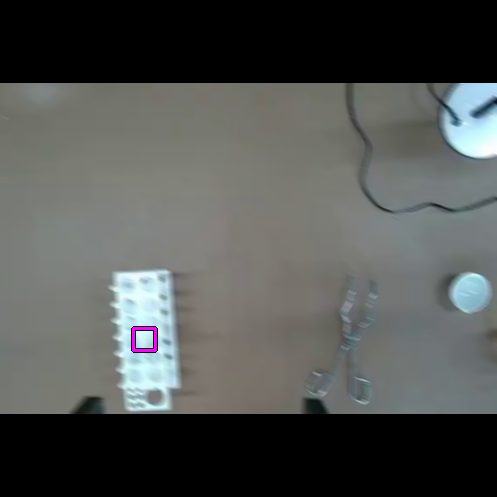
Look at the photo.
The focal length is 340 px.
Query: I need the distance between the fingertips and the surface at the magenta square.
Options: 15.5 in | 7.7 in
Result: 15.5 in
